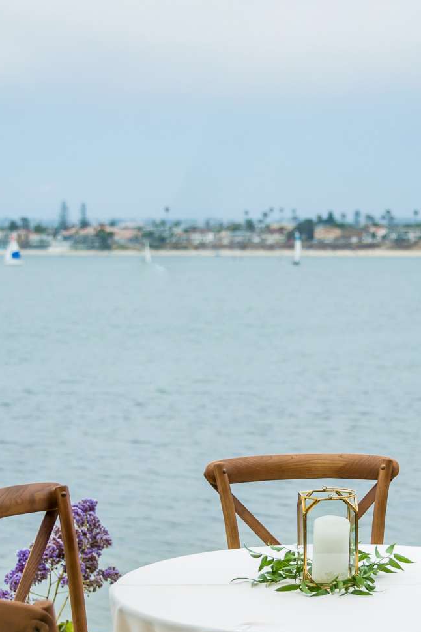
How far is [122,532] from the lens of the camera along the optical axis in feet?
46.3

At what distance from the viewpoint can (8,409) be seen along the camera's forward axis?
2847 cm

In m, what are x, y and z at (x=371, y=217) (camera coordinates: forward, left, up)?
(62.75, -8.16, 4.95)

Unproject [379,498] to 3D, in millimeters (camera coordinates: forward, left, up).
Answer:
(3678, -511, -550)

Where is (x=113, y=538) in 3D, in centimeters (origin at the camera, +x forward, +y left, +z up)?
(1351, 107, -244)

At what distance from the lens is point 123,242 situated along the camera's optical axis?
72.6 m

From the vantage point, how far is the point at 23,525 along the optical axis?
53.4 feet

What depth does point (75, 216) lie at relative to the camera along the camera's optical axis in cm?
6461

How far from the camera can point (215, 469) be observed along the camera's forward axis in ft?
12.4

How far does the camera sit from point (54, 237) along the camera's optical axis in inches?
2943

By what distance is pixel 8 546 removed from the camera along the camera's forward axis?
13670mm

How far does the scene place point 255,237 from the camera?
68639mm
